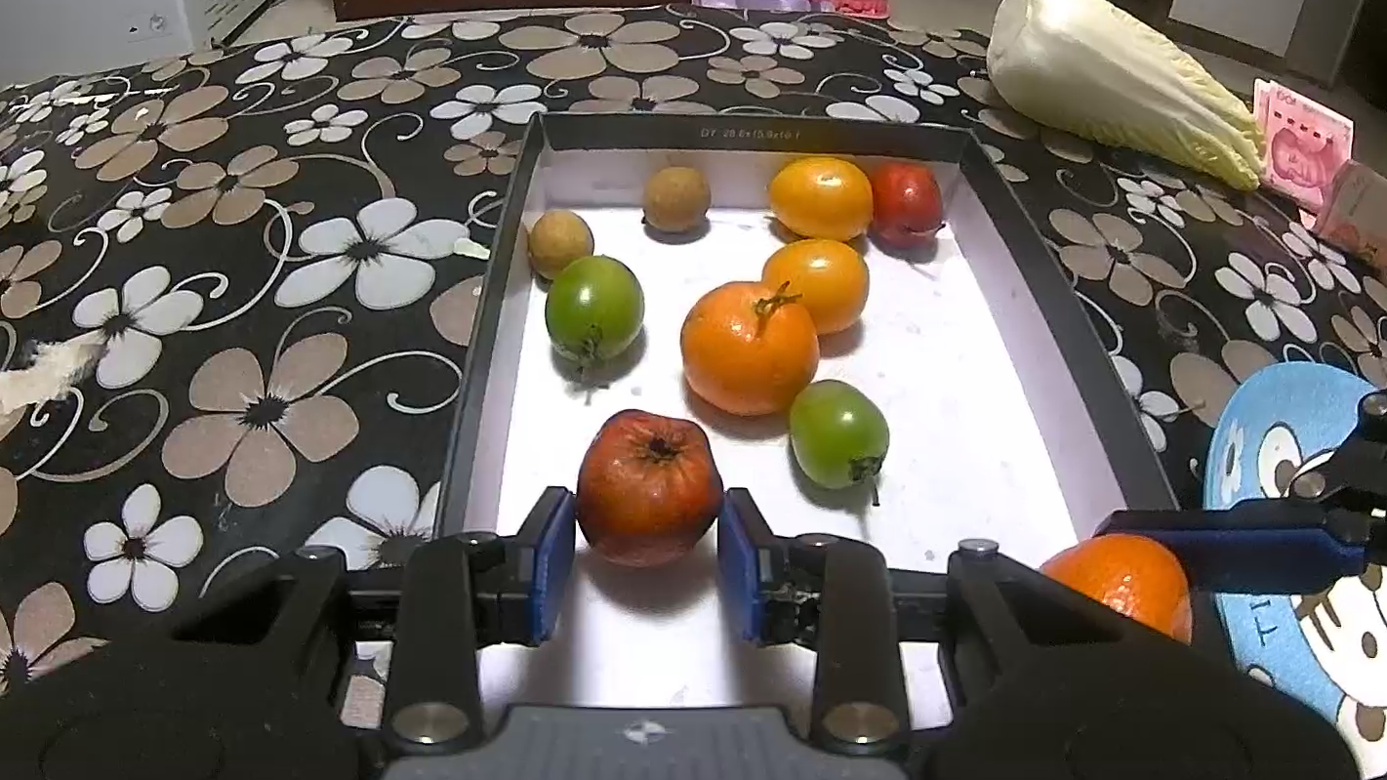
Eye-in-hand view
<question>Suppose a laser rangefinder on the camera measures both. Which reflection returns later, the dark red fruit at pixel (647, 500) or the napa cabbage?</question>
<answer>the napa cabbage</answer>
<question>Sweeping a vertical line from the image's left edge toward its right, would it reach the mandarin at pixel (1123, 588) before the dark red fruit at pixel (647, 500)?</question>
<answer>no</answer>
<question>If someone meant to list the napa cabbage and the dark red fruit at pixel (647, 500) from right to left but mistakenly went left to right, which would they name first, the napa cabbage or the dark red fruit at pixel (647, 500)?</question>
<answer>the dark red fruit</answer>
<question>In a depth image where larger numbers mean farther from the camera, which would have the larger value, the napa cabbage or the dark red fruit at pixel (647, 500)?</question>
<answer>the napa cabbage</answer>
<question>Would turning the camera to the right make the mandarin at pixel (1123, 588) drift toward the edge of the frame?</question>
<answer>no</answer>
